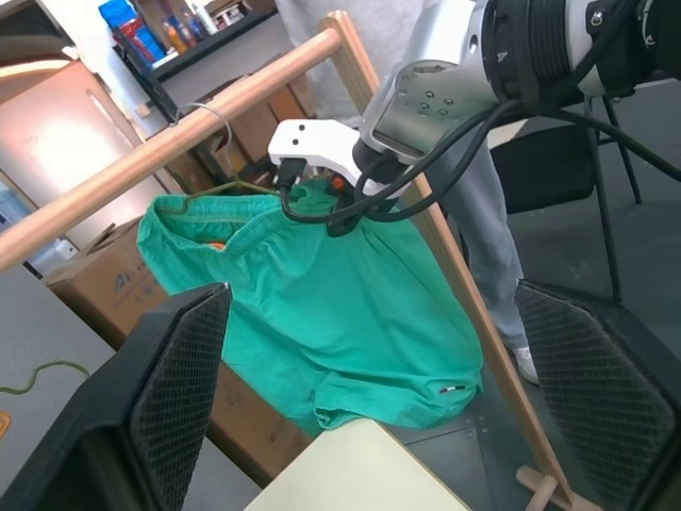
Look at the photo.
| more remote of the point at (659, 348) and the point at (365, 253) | point at (365, 253) |
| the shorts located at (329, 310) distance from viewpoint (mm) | 510 |
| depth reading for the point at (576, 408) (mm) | 82 |
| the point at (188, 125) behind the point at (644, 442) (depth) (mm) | 325 |
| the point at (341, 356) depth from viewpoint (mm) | 528 |
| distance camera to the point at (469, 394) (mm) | 536 |
